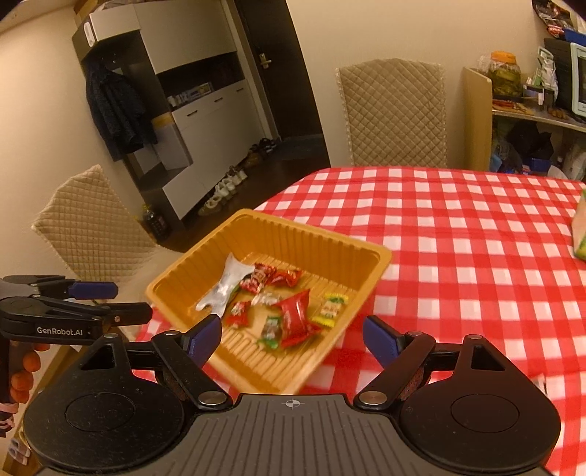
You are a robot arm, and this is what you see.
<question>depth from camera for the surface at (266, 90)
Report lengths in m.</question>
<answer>2.76 m</answer>
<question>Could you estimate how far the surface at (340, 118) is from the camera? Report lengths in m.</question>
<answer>1.23 m</answer>
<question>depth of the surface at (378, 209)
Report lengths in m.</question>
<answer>0.45 m</answer>
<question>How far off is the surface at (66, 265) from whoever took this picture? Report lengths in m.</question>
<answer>0.86 m</answer>
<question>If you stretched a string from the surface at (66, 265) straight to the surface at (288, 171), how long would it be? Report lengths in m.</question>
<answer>2.01 m</answer>
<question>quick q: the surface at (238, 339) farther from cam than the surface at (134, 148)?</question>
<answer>no</answer>
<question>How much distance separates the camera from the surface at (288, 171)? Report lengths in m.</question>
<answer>2.46 m</answer>
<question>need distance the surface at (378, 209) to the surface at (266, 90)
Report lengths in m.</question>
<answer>2.96 m</answer>
